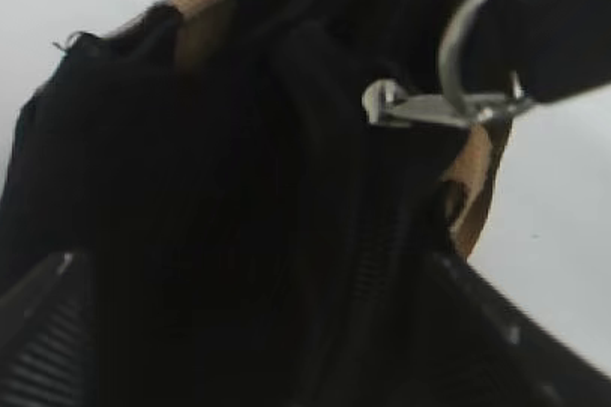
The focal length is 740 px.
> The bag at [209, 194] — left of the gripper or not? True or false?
True
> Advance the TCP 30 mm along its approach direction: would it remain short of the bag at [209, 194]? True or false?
True
